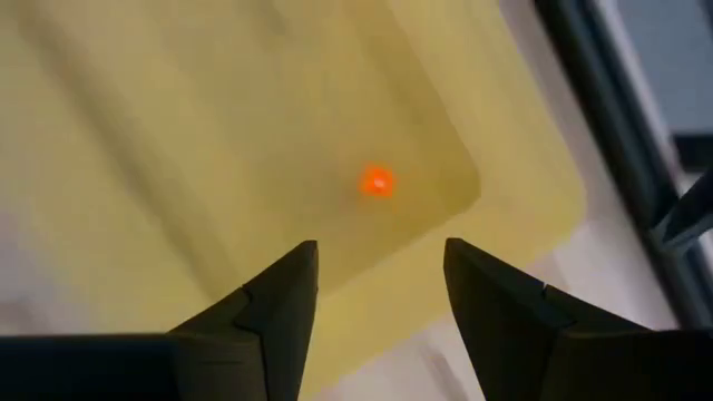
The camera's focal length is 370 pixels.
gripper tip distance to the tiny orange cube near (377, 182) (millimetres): 107
